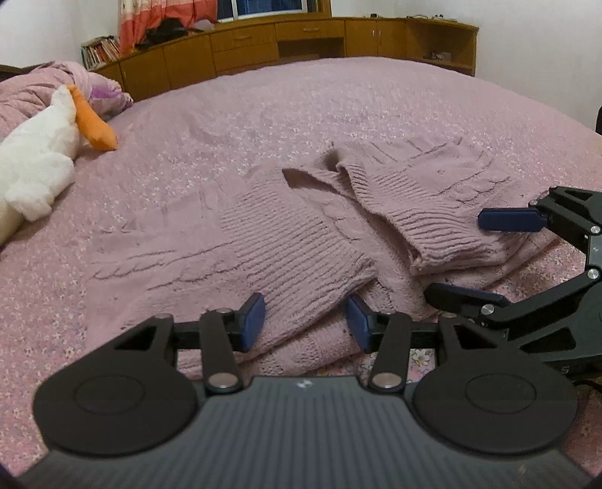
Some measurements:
Q1. Depth order question: does the knitted sweater seen at [301, 233] come after the point at [370, 50] going away from the camera?
[1] No [2] Yes
A1. [1] No

Q2. Depth order question: does the point at [358, 24] come after the point at [472, 38] going away from the camera?
[1] Yes [2] No
A2. [1] Yes

Q3. Depth order question: does the point at [226, 291] come after the point at [308, 185] going away from the camera?
[1] Yes [2] No
A3. [2] No

Q4. Depth order question: does the point at [373, 187] come after the point at [448, 170] going away from the camera?
[1] Yes [2] No
A4. [2] No

Q5. Say how far the point at [308, 185] is from the point at [448, 170].
[1] 167 millimeters [2] 295 millimeters
A5. [1] 167 millimeters

Q6. What's the straight distance from the point at [373, 187] over to the knitted sweater seen at [301, 233]?
[1] 79 millimeters [2] 38 millimeters
A6. [1] 79 millimeters

